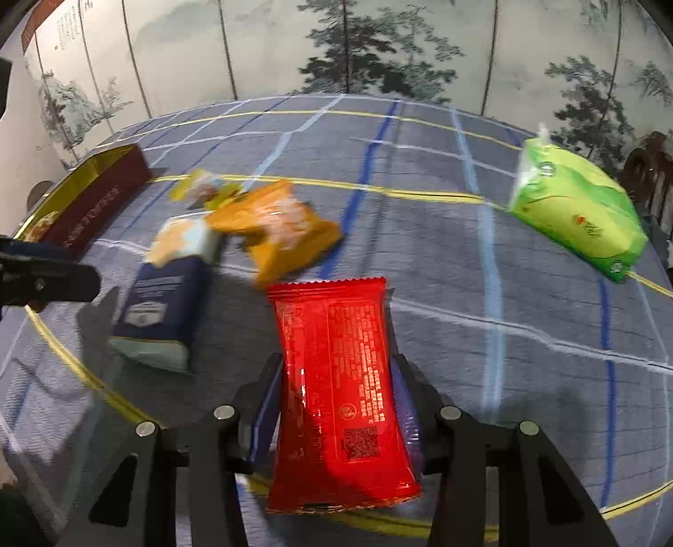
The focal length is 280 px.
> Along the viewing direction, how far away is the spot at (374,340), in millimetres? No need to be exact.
116 millimetres
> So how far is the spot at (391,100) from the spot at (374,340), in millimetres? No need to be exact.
470 millimetres
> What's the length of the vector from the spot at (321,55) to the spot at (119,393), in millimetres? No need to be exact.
1026 millimetres
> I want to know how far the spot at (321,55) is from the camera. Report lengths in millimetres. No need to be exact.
723 millimetres
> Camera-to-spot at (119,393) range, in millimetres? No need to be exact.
112 millimetres
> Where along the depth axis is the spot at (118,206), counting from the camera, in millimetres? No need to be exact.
242 millimetres
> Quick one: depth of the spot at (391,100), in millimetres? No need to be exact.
423 millimetres
